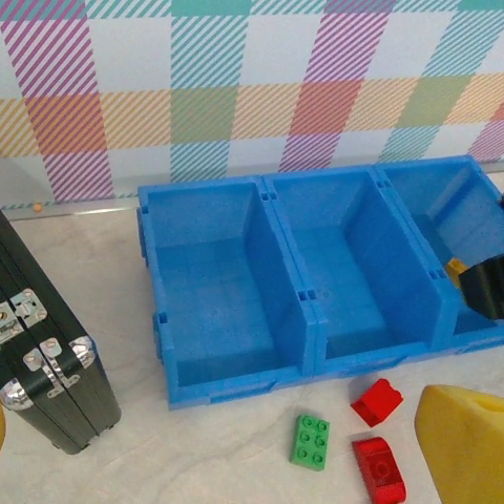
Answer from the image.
Prompt: Suppose a sheet of paper hides the photo's left half. Would most of the black case at (37,354) be hidden?
Response: yes

Prompt: Of the two upright gridlines in a rule-of-thirds overlay, which one, right or left, is closer to the black case at (37,354)?
Response: left

